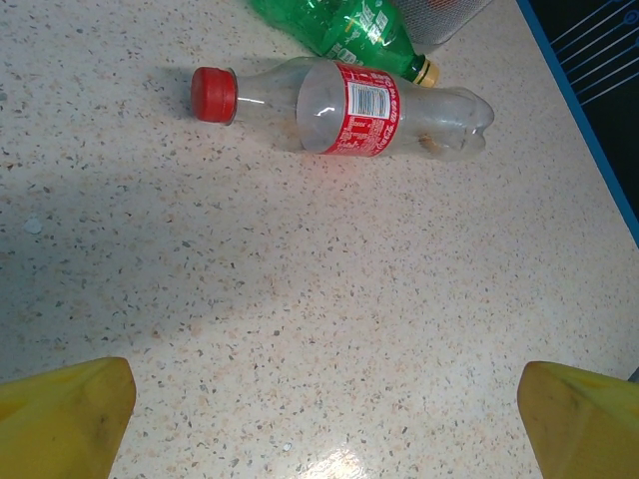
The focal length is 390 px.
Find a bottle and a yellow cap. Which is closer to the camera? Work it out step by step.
Bottle: at (318, 105), depth ≈ 23.7 cm
Yellow cap: at (426, 79), depth ≈ 32.2 cm
Comparison: 23.7 < 32.2
Closer: bottle
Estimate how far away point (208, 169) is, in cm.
24.3
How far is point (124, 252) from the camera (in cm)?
20.4
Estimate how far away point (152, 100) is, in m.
0.24
